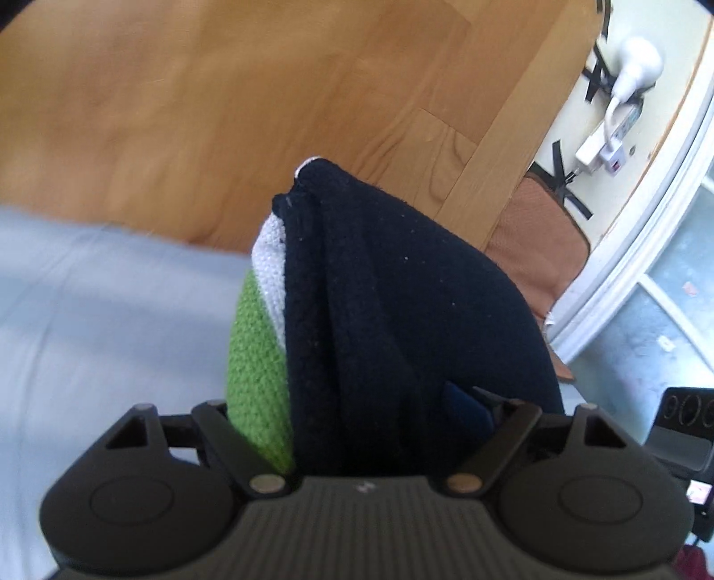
Q: In terms of distance to the camera, which is greater: the brown cushion seen at column 545, row 232 or the blue-striped cloth seen at column 89, row 312?
[A] the blue-striped cloth
[B] the brown cushion
A: B
Q: The point at column 80, row 312 closer than the wooden headboard seen at column 268, row 112?
[A] No
[B] Yes
A: B
Q: Camera-to-point at column 277, row 99 range?
[A] 1.326 metres
[B] 0.241 metres
[C] 0.751 metres
[D] 0.425 metres
A: B
